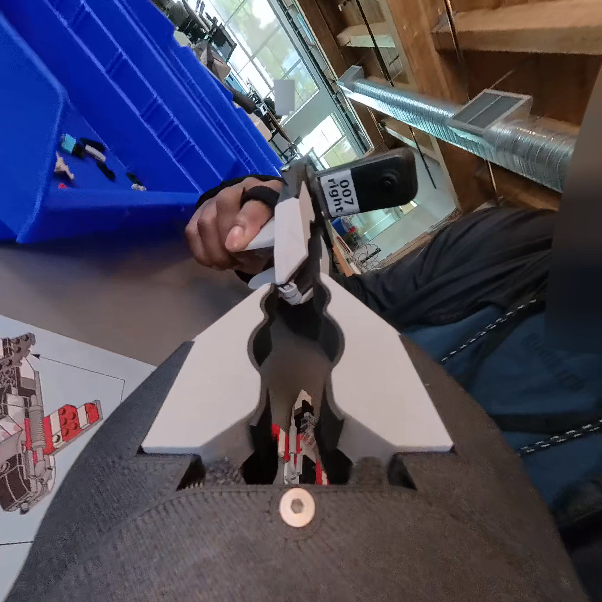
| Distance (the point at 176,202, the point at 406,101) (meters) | 5.445 |
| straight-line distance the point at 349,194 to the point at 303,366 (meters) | 0.229 |
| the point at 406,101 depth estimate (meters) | 4.539 |
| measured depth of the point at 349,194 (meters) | 0.272 |
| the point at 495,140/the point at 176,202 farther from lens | point at 495,140 |
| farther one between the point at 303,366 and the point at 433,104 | point at 433,104 |
